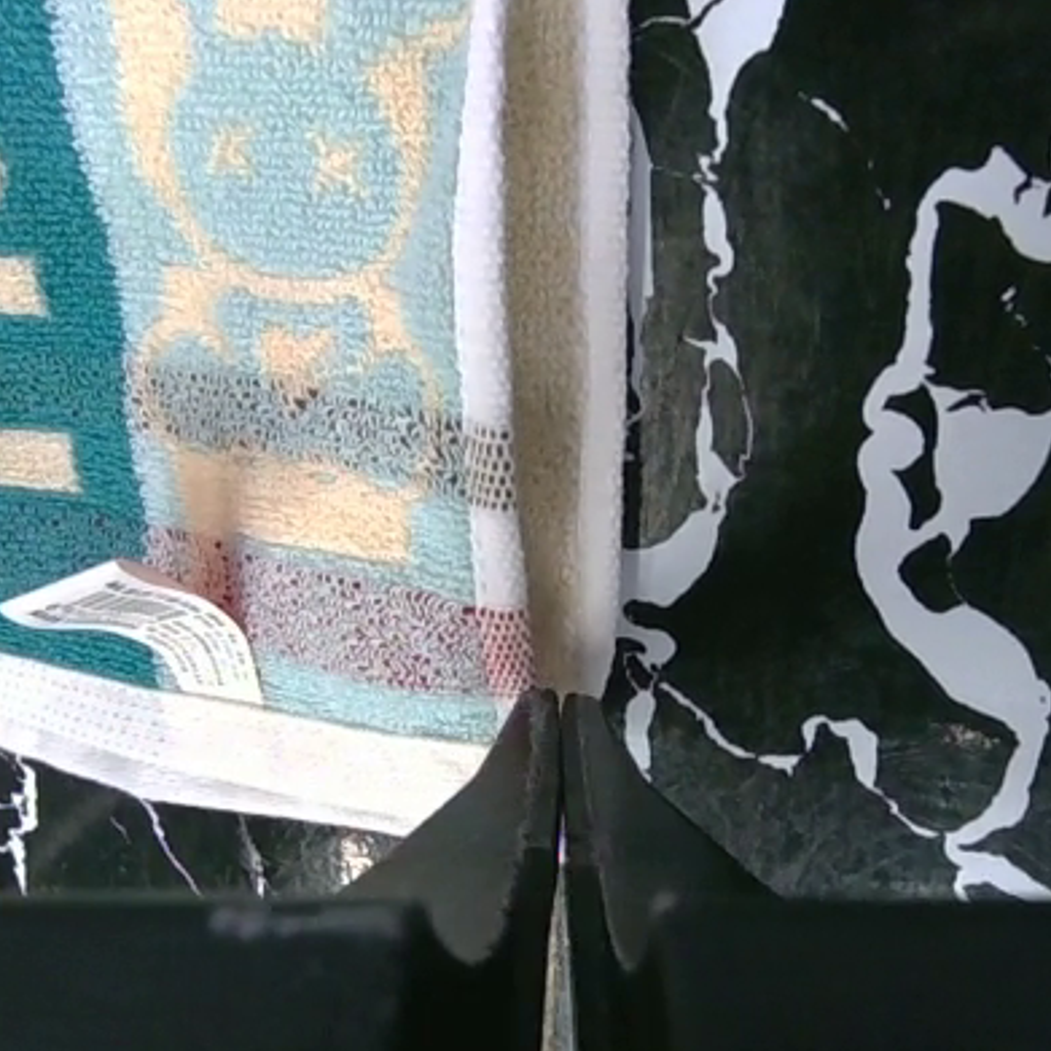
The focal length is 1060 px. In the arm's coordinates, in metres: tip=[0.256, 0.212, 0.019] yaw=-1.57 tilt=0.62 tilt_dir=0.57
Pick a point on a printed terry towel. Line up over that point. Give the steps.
Printed terry towel: pixel (106, 224)
Where the gripper would land: (583, 693)
Error right in the image: about -0.062 m
Error up in the image: about 0.067 m
Image right, in the arm's axes = (cos(yaw), sin(yaw)) = (cos(-1.57), sin(-1.57)) = (0.001, -1.000)
Image up, in the arm's axes = (-sin(yaw), cos(yaw)) = (1.000, 0.001)
Move = error right * image right + error up * image up = -0.062 * (0.001, -1.000) + 0.067 * (1.000, 0.001) = (0.067, 0.062) m
New position = tip + move = (0.256, 0.212) + (0.067, 0.062) = (0.323, 0.274) m
Distance to move = sqrt(0.067^2 + 0.062^2) = 0.091 m
Lined up to begin with (within 0.02 m)? 0.091 >= 0.02, so no
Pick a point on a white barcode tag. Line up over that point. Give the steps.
White barcode tag: pixel (116, 598)
Where the gripper would land: (583, 693)
Error right in the image: about -0.071 m
Error up in the image: about 0.012 m
Image right, in the arm's axes = (cos(yaw), sin(yaw)) = (cos(-1.57), sin(-1.57)) = (0.001, -1.000)
Image up, in the arm's axes = (-sin(yaw), cos(yaw)) = (1.000, 0.001)
Move = error right * image right + error up * image up = -0.071 * (0.001, -1.000) + 0.012 * (1.000, 0.001) = (0.012, 0.071) m
New position = tip + move = (0.256, 0.212) + (0.012, 0.071) = (0.268, 0.283) m
Distance to move = sqrt(0.012^2 + 0.071^2) = 0.072 m
Lined up to begin with (within 0.02 m)? 0.072 >= 0.02, so no
